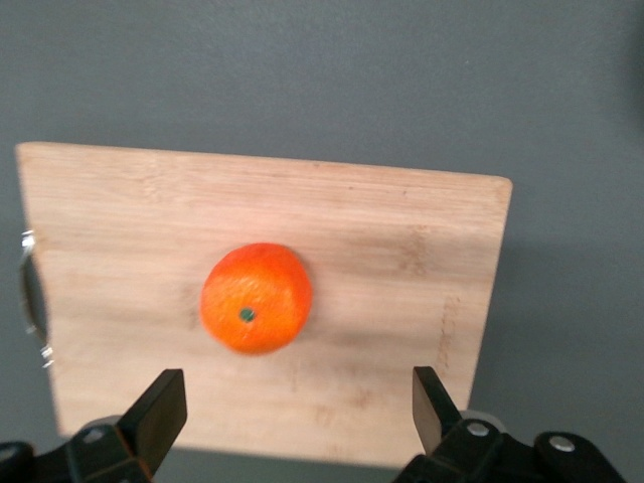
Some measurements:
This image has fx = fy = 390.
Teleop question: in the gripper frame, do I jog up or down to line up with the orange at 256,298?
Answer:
up
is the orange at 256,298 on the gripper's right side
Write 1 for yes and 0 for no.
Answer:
0
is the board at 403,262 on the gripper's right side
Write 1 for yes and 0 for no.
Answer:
1
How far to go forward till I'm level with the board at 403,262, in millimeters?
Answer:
108 mm
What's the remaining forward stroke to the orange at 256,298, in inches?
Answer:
2.4 in
